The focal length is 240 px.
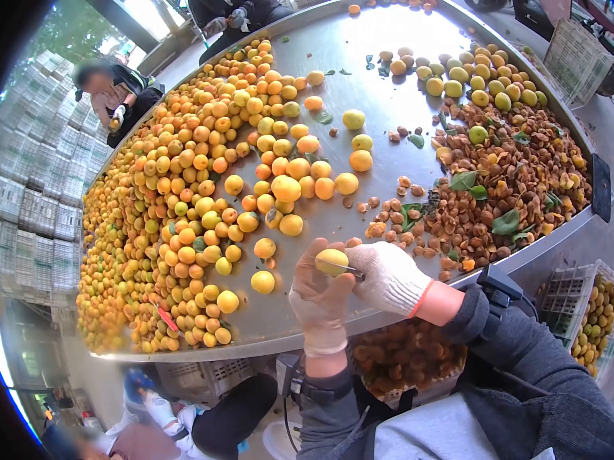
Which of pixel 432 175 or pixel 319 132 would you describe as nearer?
pixel 432 175

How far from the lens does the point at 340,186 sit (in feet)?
1.42

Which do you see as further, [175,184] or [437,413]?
[175,184]

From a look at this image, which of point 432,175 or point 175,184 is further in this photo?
point 175,184

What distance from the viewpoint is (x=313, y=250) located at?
0.928 feet

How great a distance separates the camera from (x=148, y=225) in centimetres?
61.2

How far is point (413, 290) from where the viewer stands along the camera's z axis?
9.53 inches

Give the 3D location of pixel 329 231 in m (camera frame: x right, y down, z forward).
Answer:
(0.045, 0.003, 0.465)

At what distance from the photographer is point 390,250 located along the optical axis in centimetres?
27.7

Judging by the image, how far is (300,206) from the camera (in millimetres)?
514

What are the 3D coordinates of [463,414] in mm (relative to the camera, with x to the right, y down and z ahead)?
(193, 243, 183)

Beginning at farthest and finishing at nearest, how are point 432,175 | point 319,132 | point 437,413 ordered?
1. point 319,132
2. point 432,175
3. point 437,413

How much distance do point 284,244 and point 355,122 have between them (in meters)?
0.30

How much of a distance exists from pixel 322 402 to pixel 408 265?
0.22m

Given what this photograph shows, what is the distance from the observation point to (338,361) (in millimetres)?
285

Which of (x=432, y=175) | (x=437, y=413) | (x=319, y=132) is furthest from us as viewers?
(x=319, y=132)

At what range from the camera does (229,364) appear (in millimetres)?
813

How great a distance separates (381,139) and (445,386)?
617mm

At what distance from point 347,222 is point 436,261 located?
0.19m

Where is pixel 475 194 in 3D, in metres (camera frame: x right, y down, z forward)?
(0.304, -0.067, 0.347)

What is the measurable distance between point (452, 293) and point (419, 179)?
10.22 inches

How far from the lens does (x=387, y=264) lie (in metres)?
0.26

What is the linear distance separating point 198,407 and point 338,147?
3.432ft
